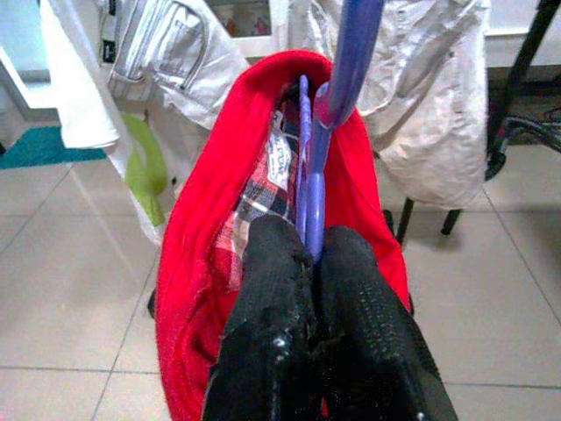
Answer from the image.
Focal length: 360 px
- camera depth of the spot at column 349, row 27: 5.9 cm.
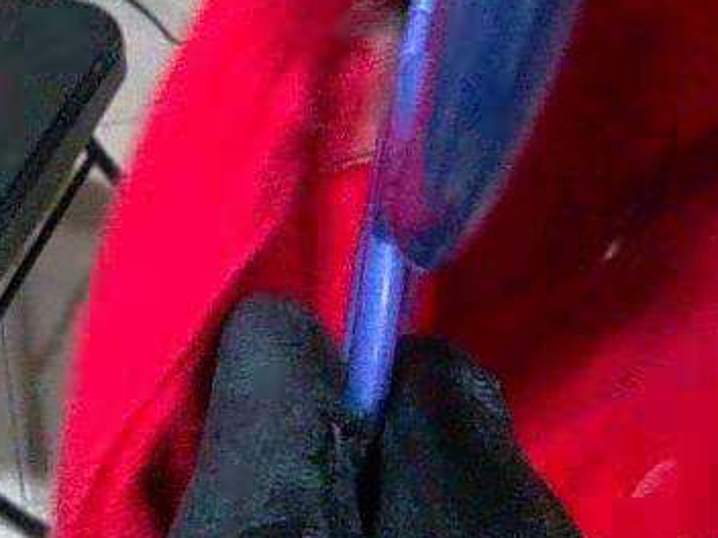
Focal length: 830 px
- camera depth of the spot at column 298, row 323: 8.6 cm.
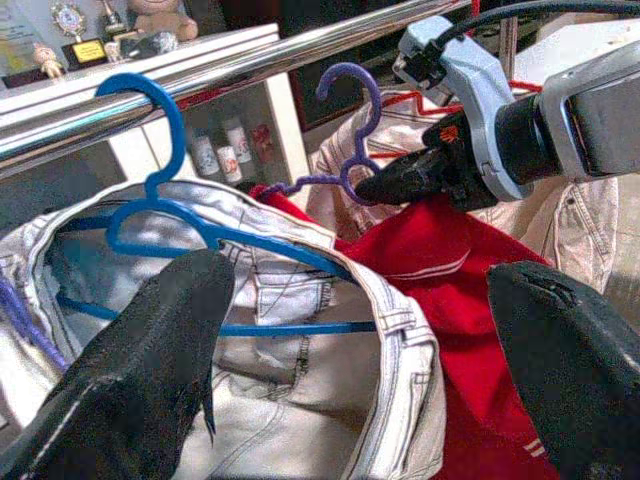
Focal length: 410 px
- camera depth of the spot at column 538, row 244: 51.7 cm.
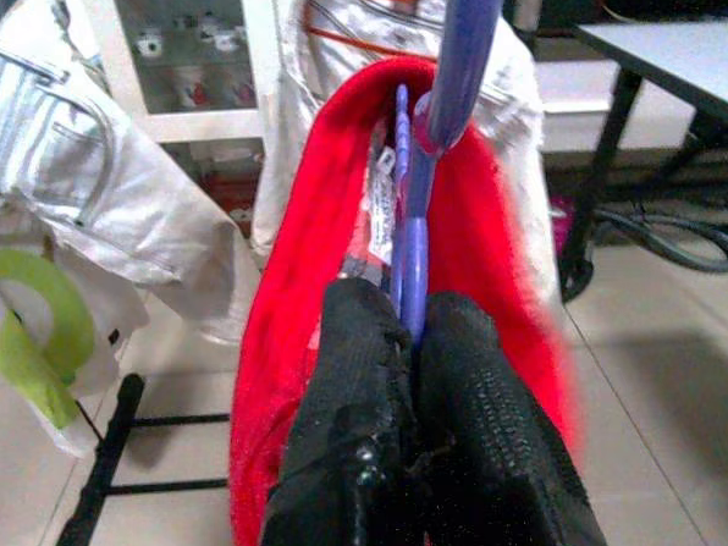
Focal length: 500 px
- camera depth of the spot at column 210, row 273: 54.5 cm.
